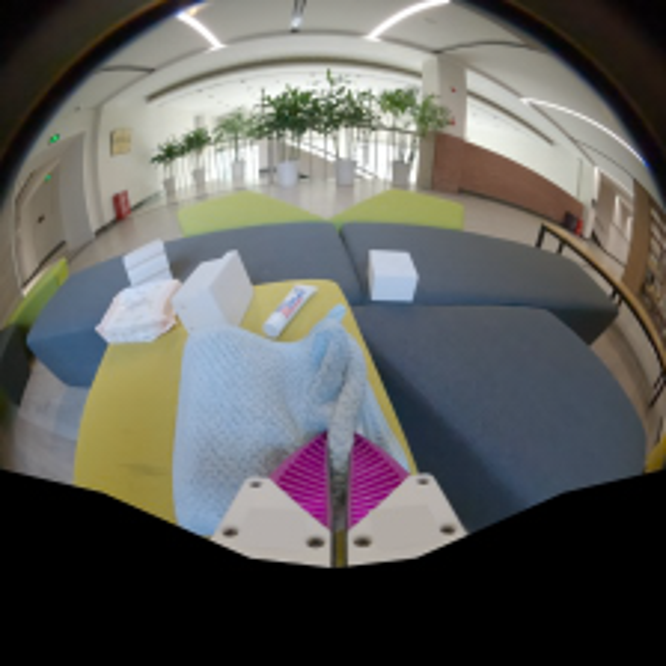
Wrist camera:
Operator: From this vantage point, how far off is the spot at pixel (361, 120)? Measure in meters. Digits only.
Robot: 2.885
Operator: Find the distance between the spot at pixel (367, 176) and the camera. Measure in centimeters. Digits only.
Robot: 428.0
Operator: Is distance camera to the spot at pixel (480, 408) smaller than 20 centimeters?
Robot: No
